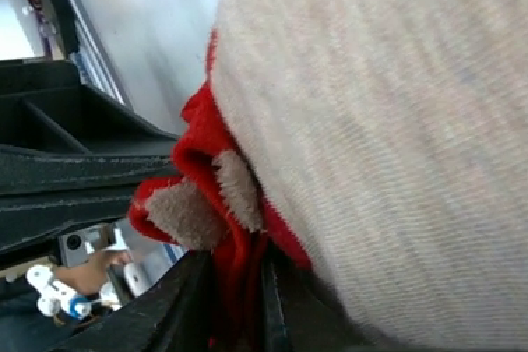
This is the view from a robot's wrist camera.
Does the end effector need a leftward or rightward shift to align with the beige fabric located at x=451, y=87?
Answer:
right
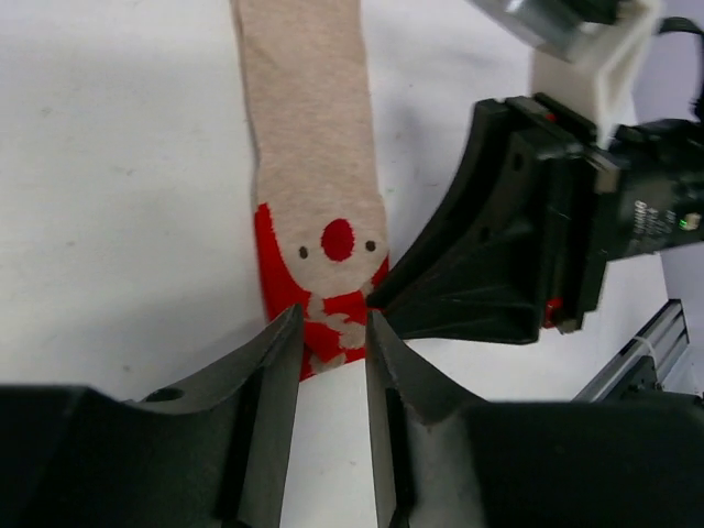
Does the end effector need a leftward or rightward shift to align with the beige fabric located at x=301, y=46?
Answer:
left
